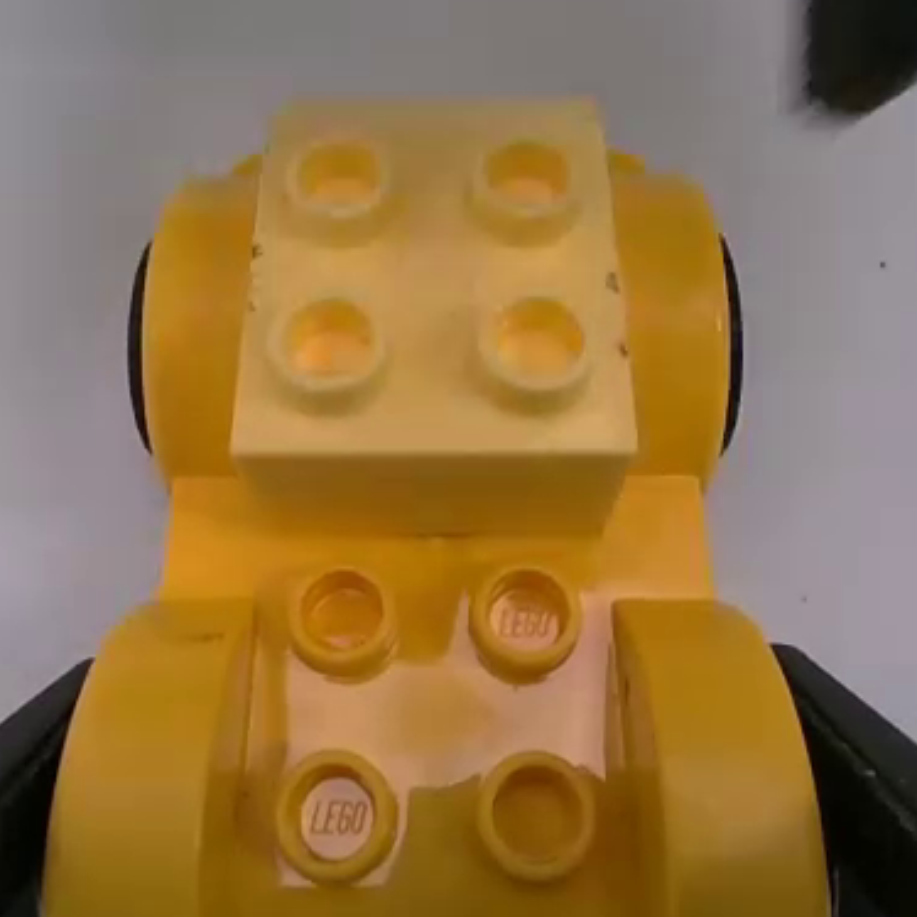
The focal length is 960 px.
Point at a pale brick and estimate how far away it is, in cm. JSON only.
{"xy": [435, 373], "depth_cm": 7.6}
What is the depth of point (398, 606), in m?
0.09
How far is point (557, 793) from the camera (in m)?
0.08
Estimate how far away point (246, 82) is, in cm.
14.5
